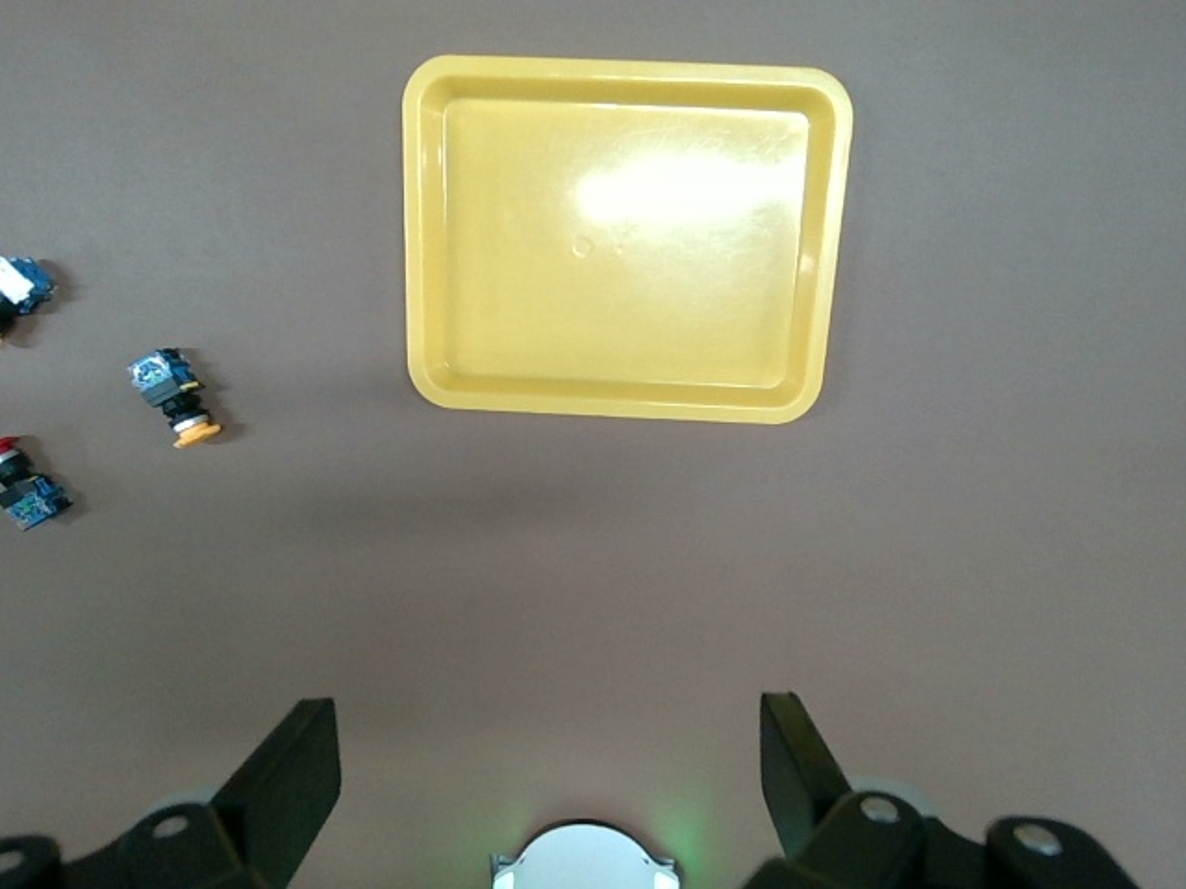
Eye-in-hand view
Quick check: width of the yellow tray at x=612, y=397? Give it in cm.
33.1 cm.

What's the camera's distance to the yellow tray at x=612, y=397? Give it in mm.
581 mm.

